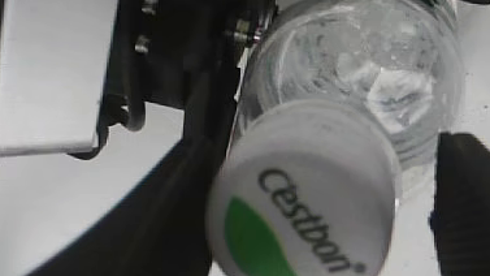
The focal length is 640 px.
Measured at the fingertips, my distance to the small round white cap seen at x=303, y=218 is 0.049 metres.
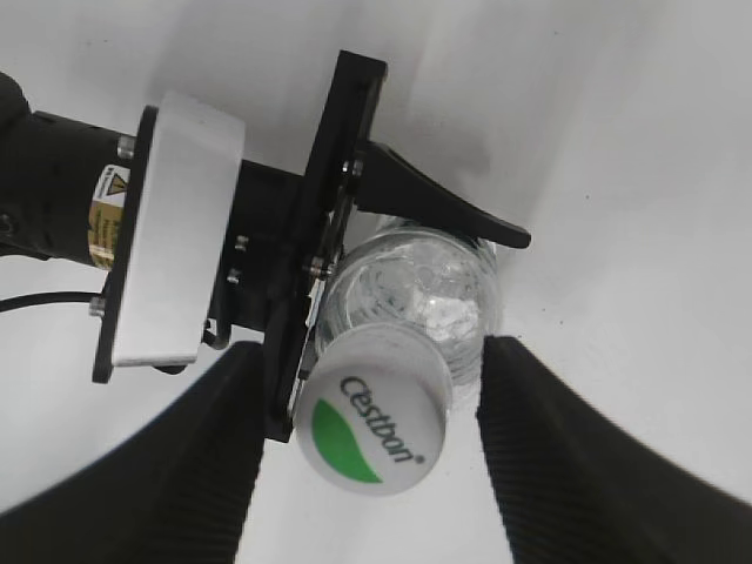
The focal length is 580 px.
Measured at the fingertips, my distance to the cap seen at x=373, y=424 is 0.040 metres.
